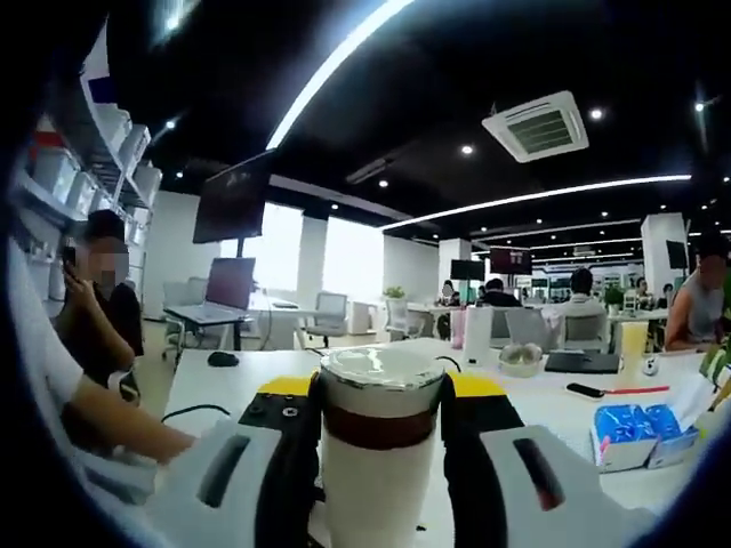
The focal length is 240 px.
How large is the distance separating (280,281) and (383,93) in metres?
3.811

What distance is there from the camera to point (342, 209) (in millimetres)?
5585

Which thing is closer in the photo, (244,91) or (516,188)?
(244,91)

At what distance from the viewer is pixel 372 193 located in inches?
182.46

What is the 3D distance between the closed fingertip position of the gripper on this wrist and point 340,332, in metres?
3.196

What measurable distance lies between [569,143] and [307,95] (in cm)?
262.7

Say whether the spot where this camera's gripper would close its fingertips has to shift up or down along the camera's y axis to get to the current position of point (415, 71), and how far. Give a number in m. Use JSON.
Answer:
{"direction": "up", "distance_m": 1.880}

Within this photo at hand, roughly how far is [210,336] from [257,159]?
5.227 ft

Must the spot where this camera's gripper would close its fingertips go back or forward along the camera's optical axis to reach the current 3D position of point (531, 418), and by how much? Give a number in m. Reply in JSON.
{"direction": "forward", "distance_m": 0.215}

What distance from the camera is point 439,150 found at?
9.771 feet

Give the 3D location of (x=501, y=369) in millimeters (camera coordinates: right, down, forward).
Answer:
(399, 335, 655)

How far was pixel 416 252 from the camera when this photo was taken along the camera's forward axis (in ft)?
21.600

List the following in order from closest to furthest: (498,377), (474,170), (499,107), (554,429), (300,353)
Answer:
(554,429)
(498,377)
(300,353)
(499,107)
(474,170)

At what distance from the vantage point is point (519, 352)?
2.321 feet

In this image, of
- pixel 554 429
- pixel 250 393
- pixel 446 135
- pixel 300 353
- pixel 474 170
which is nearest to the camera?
pixel 554 429

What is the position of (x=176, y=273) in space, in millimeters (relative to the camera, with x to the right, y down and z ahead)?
(-3473, 131, 3074)

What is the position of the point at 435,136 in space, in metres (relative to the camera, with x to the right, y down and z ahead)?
(0.729, -1.647, 2.695)

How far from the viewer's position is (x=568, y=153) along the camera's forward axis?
2.241 m

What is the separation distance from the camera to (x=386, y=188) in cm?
441.7

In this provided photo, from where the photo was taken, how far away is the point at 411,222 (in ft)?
18.210

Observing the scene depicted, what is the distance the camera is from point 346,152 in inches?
128.91

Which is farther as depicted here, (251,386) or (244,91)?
(244,91)

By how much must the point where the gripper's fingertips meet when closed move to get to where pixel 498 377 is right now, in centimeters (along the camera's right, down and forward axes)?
(35.5, 28.5, 48.7)

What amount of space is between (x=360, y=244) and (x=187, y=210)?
13.335 ft

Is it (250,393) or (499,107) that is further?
(499,107)

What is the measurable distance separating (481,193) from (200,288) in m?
4.555

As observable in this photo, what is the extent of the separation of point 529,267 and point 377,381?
3.321 meters
